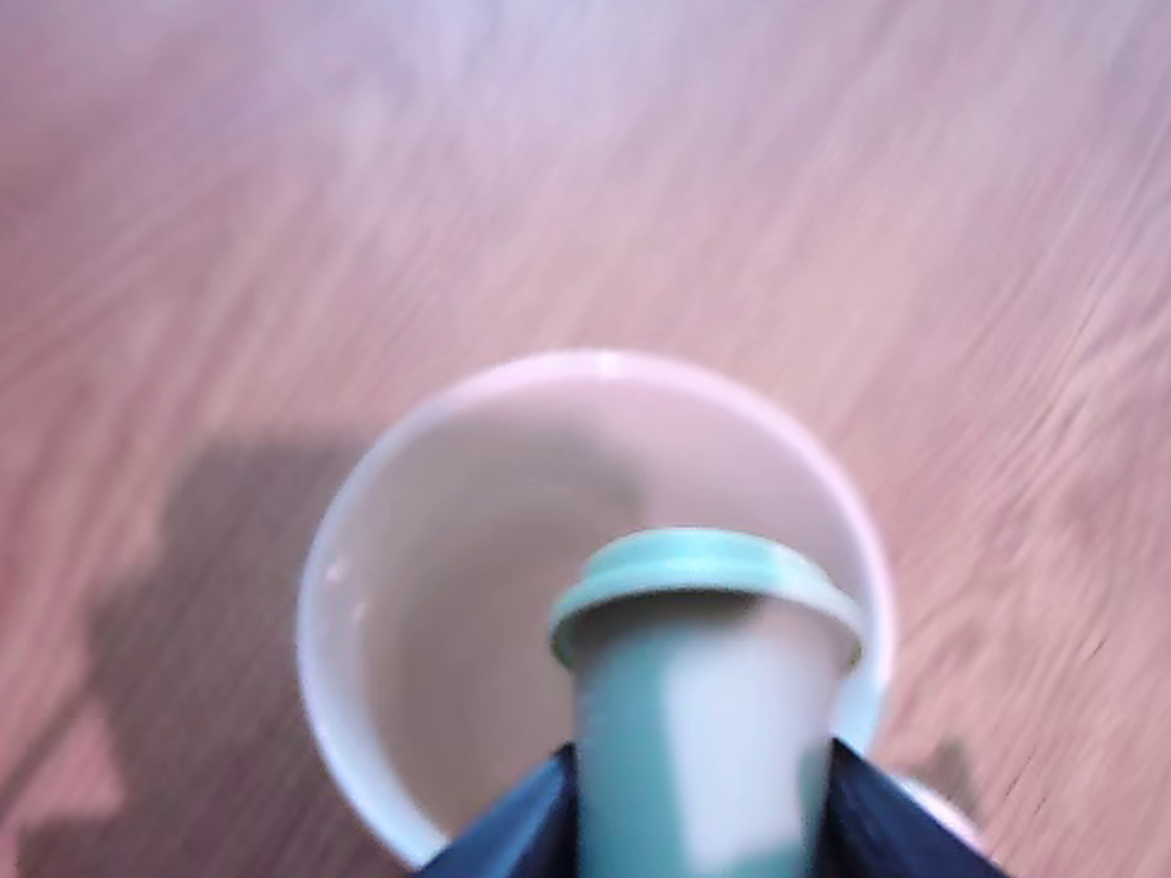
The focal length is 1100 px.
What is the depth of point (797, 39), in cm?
29.0
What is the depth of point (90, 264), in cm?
24.8
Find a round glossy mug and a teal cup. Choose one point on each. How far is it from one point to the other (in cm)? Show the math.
Round glossy mug: at (354, 671), depth ≈ 15.3 cm
Teal cup: at (702, 755), depth ≈ 10.4 cm
Difference in the image plane ≈ 4.6 cm
Depth difference = 15.3 - 10.4 = 4.9 cm
Total distance = √(difference in the image plane² + depth difference²) = √(4.6² + 4.9²) = 6.7 cm
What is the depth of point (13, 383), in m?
0.237
